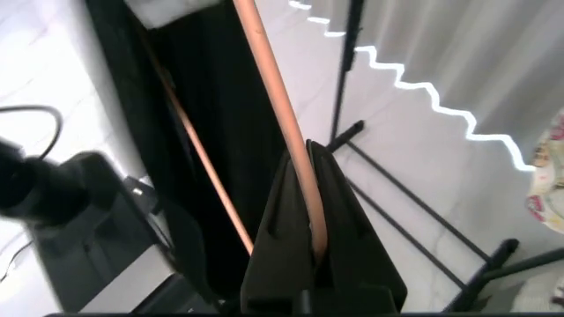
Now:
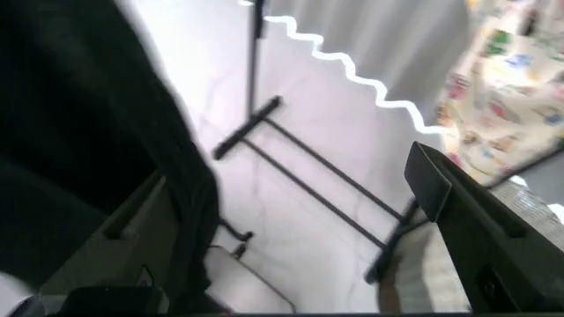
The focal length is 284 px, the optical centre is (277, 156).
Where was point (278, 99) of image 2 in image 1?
[361, 123]
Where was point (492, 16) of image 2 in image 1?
out of view
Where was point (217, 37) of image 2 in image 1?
[306, 65]
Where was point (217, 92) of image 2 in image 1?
[303, 117]
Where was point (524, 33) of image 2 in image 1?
out of view
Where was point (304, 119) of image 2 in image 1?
[386, 145]
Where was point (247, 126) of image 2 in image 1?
[330, 148]
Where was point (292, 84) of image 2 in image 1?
[375, 110]
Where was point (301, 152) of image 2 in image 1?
[381, 179]
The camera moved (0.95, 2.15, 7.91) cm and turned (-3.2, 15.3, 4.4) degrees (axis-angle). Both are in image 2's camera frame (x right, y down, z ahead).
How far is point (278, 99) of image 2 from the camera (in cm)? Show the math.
In image 1: (361, 123)
Lens distortion: small
Without the rotation = (361, 123) rotated by (3.2, -15.3, -4.4) degrees = (280, 105)
Shift in y = 105 - 99 = 6 px, too small to triangulate
Depth by eye ~ 125.3 cm
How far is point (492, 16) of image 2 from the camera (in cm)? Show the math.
In image 1: out of view, so can't triangulate
Depth by eye ~ 48.0 cm
